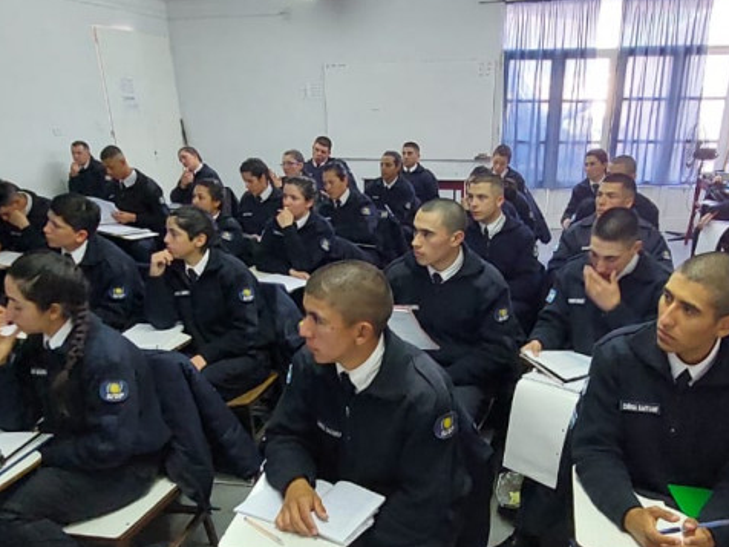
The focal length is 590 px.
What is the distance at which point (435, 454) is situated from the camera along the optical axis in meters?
1.71

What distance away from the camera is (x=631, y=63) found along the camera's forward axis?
7934 millimetres

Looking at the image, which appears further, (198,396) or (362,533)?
(198,396)

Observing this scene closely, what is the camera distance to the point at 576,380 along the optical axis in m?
2.29

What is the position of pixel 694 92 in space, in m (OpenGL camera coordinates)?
(4.35, 2.29, -7.76)

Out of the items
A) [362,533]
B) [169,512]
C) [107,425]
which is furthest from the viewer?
[169,512]

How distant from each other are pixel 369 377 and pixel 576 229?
2.47 meters

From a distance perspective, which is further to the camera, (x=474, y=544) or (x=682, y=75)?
(x=682, y=75)

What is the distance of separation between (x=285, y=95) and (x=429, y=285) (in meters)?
7.25

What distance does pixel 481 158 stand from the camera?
8730 mm

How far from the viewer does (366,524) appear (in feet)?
5.17

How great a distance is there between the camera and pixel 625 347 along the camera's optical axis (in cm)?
180

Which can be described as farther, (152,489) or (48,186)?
(48,186)

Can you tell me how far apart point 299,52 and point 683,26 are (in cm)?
525

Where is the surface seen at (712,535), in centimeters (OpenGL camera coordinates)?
(94, -70, -143)

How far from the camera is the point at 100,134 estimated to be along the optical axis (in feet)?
27.7

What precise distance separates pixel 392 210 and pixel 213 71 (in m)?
4.82

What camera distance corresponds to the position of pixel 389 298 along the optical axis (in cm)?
181

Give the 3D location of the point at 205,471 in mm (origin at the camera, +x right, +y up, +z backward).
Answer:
(-615, -799, -2323)

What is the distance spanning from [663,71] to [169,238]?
7154mm

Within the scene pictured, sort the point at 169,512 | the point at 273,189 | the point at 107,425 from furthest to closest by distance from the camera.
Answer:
the point at 273,189
the point at 169,512
the point at 107,425

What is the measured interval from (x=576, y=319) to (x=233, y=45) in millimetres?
8194

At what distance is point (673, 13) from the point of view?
775 cm
